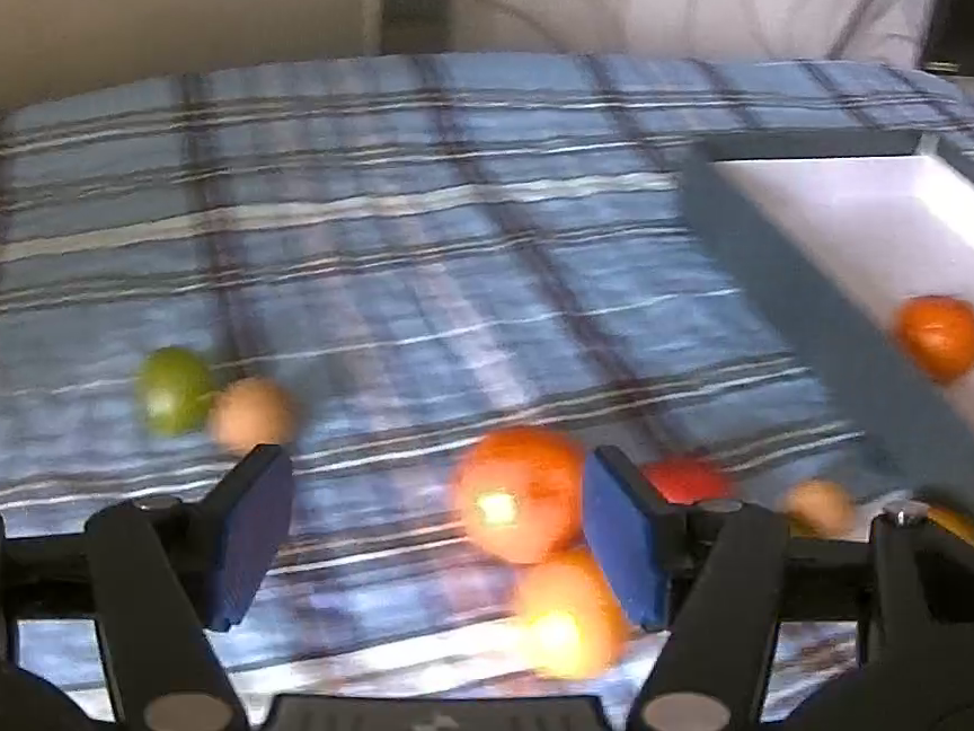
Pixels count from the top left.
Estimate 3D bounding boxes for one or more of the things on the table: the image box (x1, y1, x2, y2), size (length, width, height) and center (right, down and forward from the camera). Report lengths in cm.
- brown egg: [207, 377, 298, 455]; [2.6, 1.6, 2.0]; [-7.2, 1.9, 25.4] cm
- green lime: [136, 346, 214, 435]; [2.3, 1.8, 2.1]; [-9.8, 1.2, 25.7] cm

